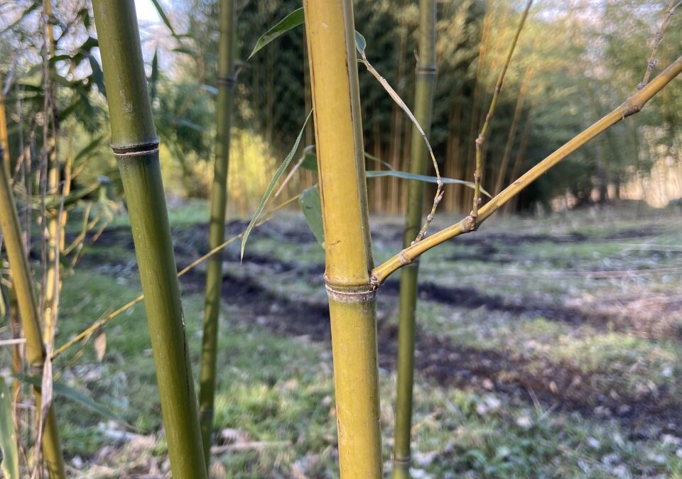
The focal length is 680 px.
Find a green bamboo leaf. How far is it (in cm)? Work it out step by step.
Pixel: (272, 185)
Opposite edges: (239, 256), (312, 111)
Span in pixels = sqrt((312 - 239)^2 + (256 - 111)^2) = 162 px
Real span: about 13.7 cm
Distance = focal length * real span / span in pixels = 680 * 13.7 / 162 = 57.5 cm
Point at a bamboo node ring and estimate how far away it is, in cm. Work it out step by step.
Pixel: (351, 294)
Opposite edges: (327, 294), (375, 294)
Span in pixels = 375 - 327 = 48 px
Real span: about 3.8 cm
Distance = focal length * real span / span in pixels = 680 * 3.8 / 48 = 53.8 cm
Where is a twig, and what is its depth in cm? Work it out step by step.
Pixel: (180, 273)
Opposite edges: (52, 356), (299, 194)
Span in pixels = sqrt((299 - 52)^2 + (356 - 194)^2) = 295 px
Real span: about 35.5 cm
Distance = focal length * real span / span in pixels = 680 * 35.5 / 295 = 81.8 cm
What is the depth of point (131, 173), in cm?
60.1
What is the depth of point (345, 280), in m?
0.54
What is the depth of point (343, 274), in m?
0.54
